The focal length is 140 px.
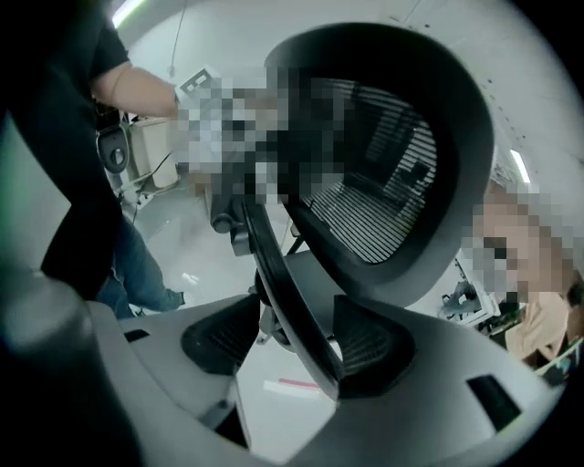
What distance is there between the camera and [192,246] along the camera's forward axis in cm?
113.1

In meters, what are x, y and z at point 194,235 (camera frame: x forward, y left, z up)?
(1.200, 0.982, -0.053)

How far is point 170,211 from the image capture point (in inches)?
42.33

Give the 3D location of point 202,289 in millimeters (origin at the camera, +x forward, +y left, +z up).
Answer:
(926, 725, -472)

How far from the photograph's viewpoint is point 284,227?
45.27 inches

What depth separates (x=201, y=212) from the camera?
129.3 cm

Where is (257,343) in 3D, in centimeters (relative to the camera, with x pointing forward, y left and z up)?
(79.1, 25.0, -79.8)

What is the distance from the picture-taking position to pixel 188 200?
1.283 meters

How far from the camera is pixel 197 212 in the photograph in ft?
4.176

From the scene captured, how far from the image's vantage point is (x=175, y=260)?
3.259 ft

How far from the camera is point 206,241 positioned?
1217 mm

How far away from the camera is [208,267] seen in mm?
1060
